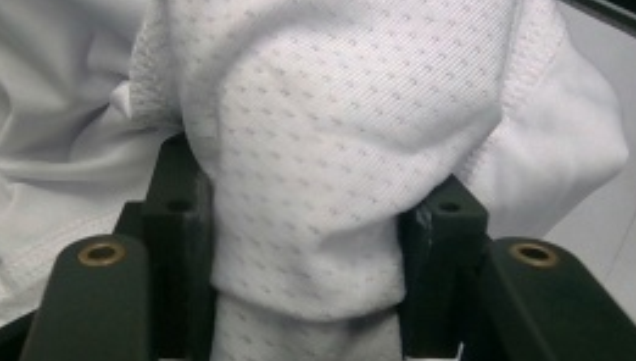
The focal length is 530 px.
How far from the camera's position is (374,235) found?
0.085 meters

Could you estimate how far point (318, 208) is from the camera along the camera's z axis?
80 mm

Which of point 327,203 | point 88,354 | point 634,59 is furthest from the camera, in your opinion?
point 634,59

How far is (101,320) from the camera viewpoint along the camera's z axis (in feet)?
0.199

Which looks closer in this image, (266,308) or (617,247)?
(266,308)

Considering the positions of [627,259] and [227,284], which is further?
[627,259]

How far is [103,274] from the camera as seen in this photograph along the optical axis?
0.069 meters

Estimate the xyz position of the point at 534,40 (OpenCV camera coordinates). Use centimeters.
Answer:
(4.1, -2.6, 10.9)

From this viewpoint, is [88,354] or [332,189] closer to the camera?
[88,354]

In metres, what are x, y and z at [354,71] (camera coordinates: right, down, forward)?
(0.005, -0.016, 0.083)

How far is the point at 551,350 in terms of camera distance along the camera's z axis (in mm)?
64

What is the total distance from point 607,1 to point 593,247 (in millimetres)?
251

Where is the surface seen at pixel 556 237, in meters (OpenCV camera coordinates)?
(0.160, 0.040, 0.378)

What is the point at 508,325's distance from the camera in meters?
0.074

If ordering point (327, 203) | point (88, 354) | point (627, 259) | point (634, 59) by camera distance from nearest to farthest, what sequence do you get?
point (88, 354) < point (327, 203) < point (627, 259) < point (634, 59)

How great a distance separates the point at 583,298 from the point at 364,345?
3.2cm

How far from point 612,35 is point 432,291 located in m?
0.477

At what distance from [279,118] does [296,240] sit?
1.9 centimetres

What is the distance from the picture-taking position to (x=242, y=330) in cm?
8.3

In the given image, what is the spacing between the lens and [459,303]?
0.087 m

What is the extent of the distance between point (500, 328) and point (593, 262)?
33.9cm

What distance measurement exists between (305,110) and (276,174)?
10 mm

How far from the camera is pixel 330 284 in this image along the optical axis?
81 mm
